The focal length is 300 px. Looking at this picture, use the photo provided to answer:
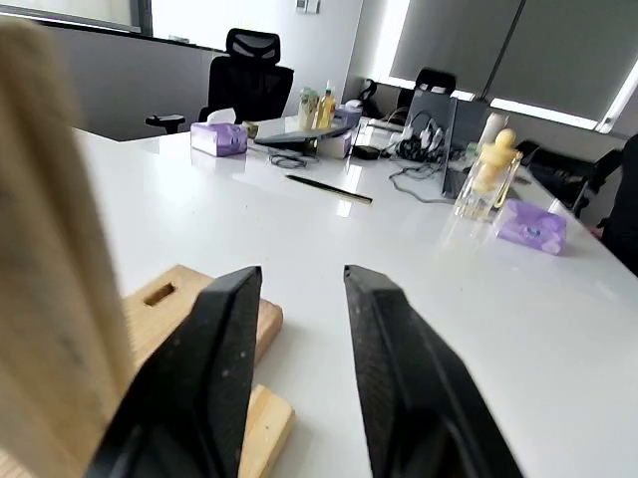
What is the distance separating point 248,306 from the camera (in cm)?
8.4

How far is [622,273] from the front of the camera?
59.8 cm

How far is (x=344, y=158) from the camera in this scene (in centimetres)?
98.4

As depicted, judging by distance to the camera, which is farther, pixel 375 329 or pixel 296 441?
pixel 296 441

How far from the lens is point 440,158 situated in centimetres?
113.7

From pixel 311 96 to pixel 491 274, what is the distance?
3.422 ft

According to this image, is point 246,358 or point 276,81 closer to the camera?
point 246,358

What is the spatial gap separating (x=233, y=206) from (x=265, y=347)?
329mm

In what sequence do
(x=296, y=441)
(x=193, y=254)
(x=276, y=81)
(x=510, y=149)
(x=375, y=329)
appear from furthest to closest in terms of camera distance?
(x=276, y=81), (x=510, y=149), (x=193, y=254), (x=296, y=441), (x=375, y=329)

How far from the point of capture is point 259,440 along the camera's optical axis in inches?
7.53

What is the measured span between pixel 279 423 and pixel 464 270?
0.409 metres

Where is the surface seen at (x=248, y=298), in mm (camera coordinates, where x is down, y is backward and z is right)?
(12, -84, -17)

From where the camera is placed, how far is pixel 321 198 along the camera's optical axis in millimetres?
659

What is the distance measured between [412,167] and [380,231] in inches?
22.28

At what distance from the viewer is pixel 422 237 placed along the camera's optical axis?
580 millimetres

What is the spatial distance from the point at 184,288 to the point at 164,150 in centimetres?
57.2

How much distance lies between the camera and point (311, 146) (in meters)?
0.979

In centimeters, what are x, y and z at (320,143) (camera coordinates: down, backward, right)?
(-36.0, -97.0, 3.2)

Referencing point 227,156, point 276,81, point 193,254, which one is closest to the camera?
point 193,254

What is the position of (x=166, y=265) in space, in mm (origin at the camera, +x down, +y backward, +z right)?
(11, -370, -175)

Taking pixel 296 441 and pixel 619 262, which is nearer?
pixel 296 441

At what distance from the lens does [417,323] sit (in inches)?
2.63

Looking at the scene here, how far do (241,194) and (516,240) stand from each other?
1.880 feet
